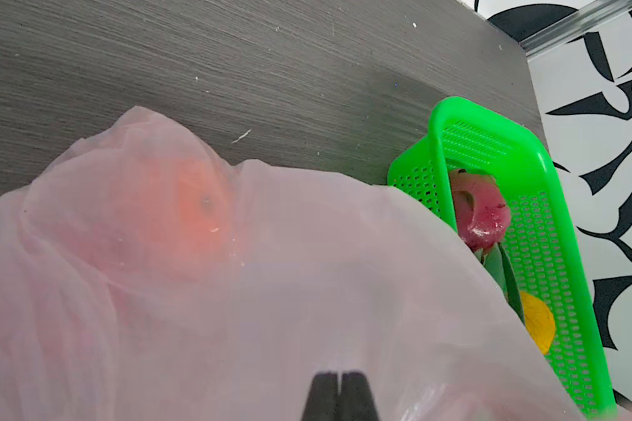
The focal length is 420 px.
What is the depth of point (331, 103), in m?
0.45
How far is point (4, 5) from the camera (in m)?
0.27
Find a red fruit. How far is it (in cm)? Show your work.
Pixel: (481, 209)
Opposite edges: (476, 174), (487, 247)
Span in pixels = sqrt((487 - 476)**2 + (247 - 174)**2) = 74 px
True span ~ 7.2 cm
Distance from the camera = focal length * true span / span in pixels = 420 * 7.2 / 74 = 40.9 cm
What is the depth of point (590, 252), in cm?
81.1
